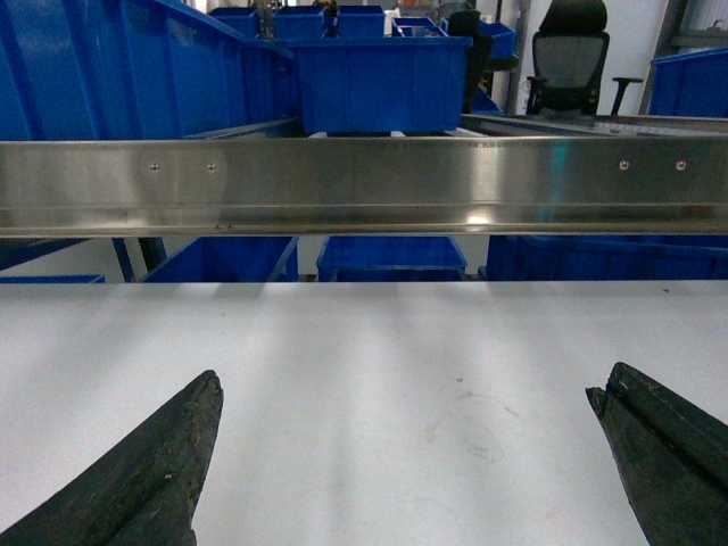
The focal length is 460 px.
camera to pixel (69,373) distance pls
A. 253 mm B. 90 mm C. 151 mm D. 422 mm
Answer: D
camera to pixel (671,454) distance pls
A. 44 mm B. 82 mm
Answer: B
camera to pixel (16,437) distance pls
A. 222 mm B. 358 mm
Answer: B
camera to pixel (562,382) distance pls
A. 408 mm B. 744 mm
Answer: A
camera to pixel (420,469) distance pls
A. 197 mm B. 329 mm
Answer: B
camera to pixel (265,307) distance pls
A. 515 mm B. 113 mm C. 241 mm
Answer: A
